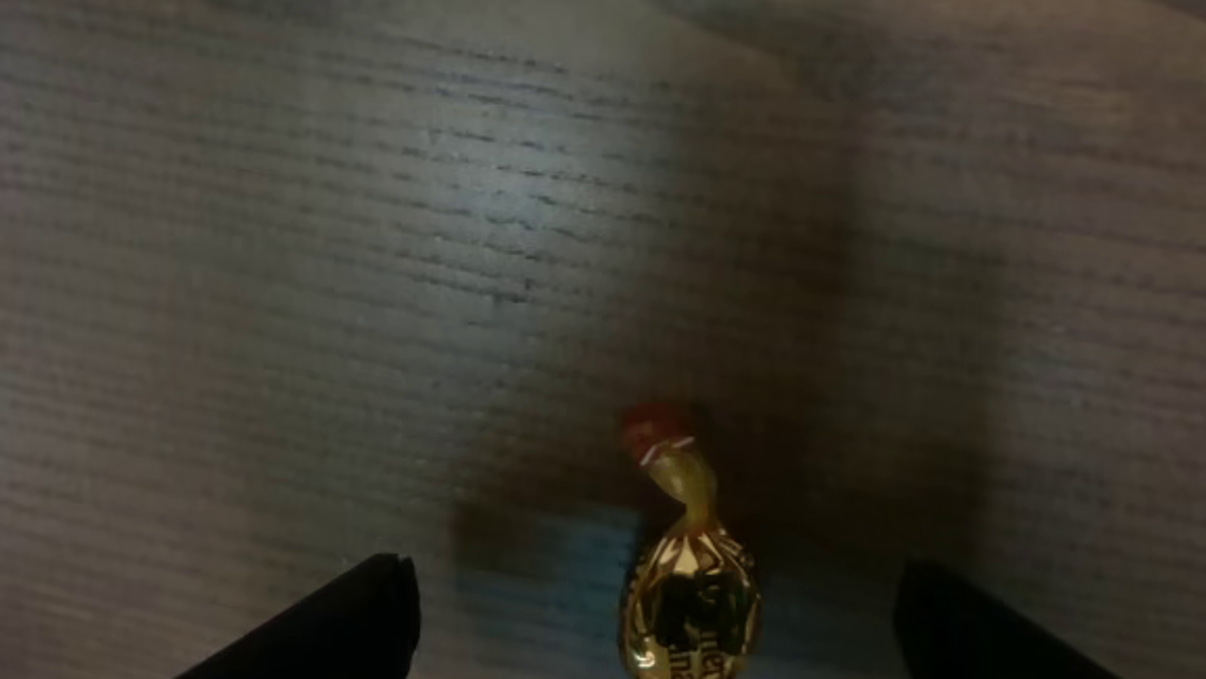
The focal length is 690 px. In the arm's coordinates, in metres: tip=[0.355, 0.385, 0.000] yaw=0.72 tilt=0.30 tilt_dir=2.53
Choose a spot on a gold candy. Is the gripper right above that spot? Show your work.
Gold candy: pixel (686, 596)
Spot straight below the gripper: (667, 561)
Gap right in the image ≈ 0.002 m
Gap up in the image ≈ -0.005 m
Image right, in the arm's axes = (cos(yaw), sin(yaw)) = (cos(0.72), sin(0.72)) = (0.752, 0.659)
Image up, in the arm's axes = (-sin(yaw), cos(yaw)) = (-0.659, 0.752)
Move = gap right × image right + gap up × image up = 0.002 × (0.752, 0.659) + (-0.005) × (-0.659, 0.752) = (0.005, -0.002) m
Goal = tip + move = (0.355, 0.385) + (0.005, -0.002) = (0.360, 0.383) m
Distance to move = √(0.005² + (-0.002)²) = 0.005 m
Lined up (within 0.02 m)? 0.005 < 0.02, so yes
